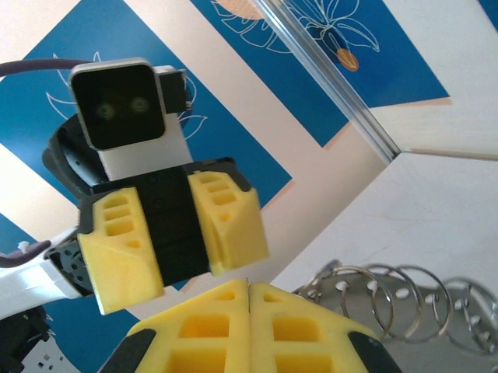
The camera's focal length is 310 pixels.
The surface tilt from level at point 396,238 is 0 deg.
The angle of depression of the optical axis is 13 deg.
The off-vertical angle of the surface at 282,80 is 0 deg.
